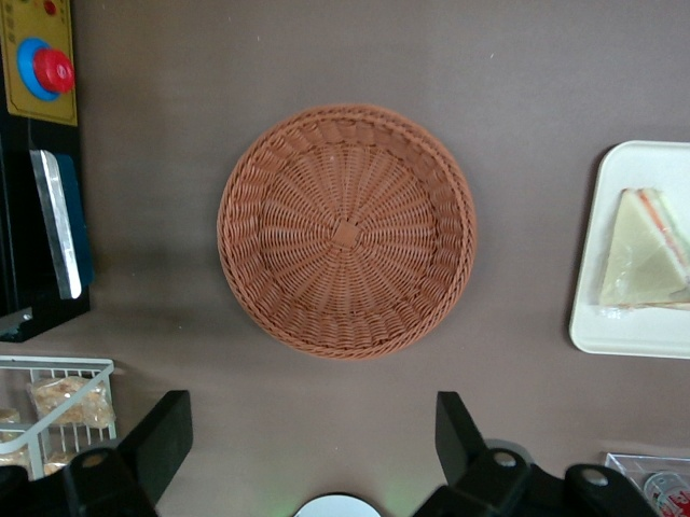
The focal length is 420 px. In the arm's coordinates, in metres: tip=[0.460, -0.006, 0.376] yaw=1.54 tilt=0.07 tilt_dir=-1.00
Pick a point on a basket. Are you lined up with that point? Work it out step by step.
Basket: at (345, 229)
Where the gripper would land: (353, 245)
Gap right in the picture ≈ -0.010 m
Gap up in the picture ≈ 0.020 m
Picture right, in the arm's axes = (cos(yaw), sin(yaw)) = (cos(1.54), sin(1.54)) = (0.031, 1.000)
Picture up, in the arm's axes = (-sin(yaw), cos(yaw)) = (-1.000, 0.031)
Move = gap right × picture right + gap up × picture up = -0.010 × (0.031, 1.000) + 0.020 × (-1.000, 0.031) = (-0.020, -0.009) m
Target = tip + move = (0.460, -0.006) + (-0.020, -0.009) = (0.440, -0.015) m
Length of the move = √((-0.020)² + (-0.009)²) = 0.022 m
Lined up (within 0.02 m)? 0.022 ≥ 0.02, so no
